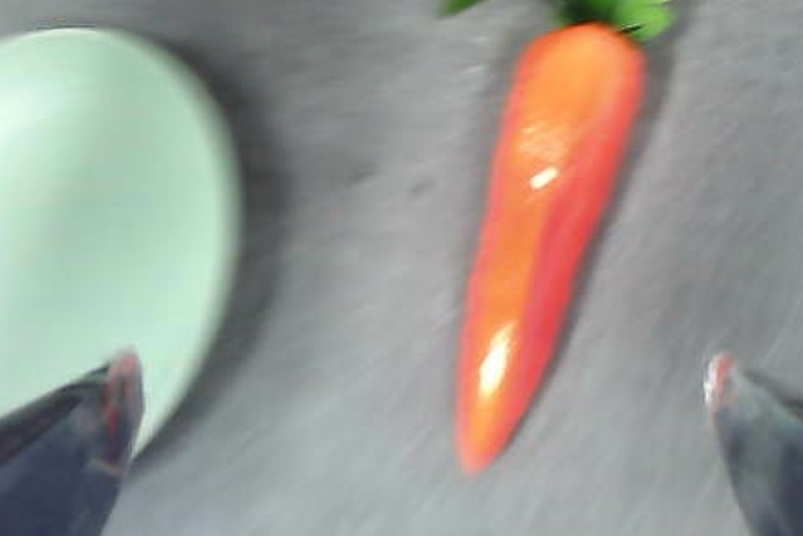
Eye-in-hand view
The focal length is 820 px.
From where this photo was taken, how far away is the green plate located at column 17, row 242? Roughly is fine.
345 millimeters.

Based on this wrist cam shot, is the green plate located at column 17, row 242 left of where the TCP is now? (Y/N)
Y

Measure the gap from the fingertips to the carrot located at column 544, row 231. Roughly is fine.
About 122 millimeters straight-line.

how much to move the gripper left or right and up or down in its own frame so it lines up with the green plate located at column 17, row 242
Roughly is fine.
Go 172 millimeters left and 62 millimeters down.

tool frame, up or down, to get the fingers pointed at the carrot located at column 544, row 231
It's down in the gripper's frame.

